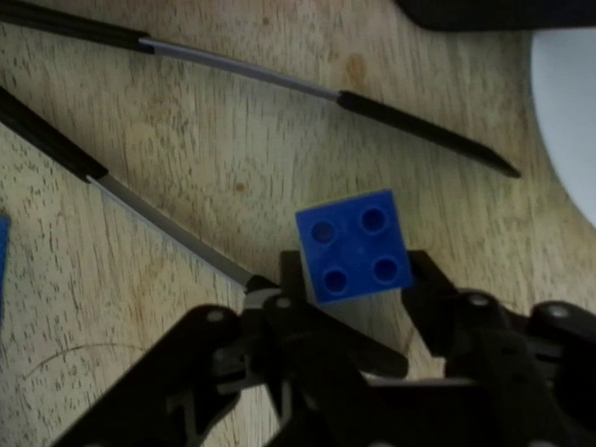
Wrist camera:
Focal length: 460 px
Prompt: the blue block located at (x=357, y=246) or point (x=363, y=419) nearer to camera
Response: Point (x=363, y=419)

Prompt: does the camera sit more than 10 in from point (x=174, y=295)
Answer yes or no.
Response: No

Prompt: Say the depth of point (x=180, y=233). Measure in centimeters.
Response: About 18.9 cm

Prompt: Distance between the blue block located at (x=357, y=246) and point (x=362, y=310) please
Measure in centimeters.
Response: About 5.0 cm

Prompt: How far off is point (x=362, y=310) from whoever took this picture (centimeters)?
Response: About 18.9 cm

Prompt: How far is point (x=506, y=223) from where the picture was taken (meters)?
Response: About 0.182 m

